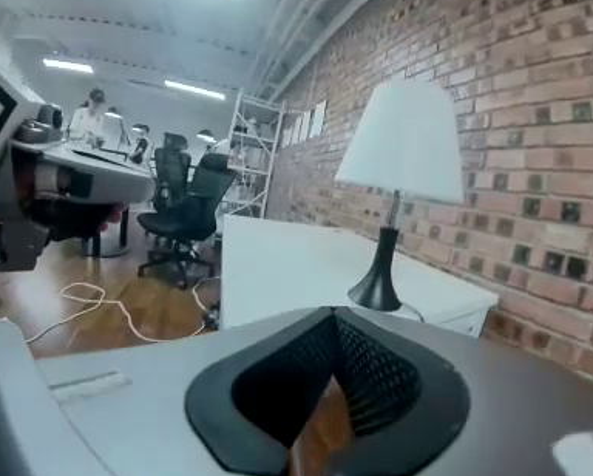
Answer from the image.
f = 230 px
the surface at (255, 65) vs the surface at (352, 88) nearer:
surface at (352, 88)
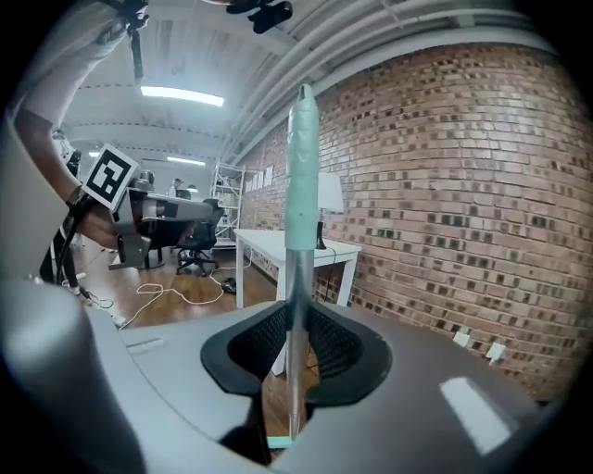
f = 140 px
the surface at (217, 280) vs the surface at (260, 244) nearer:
surface at (260, 244)
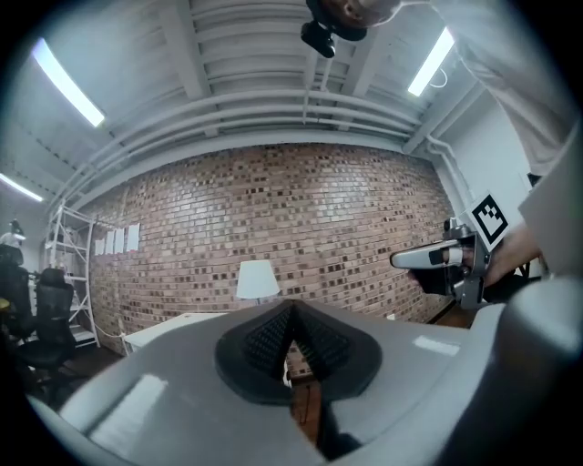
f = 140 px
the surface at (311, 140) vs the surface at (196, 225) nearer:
surface at (196, 225)
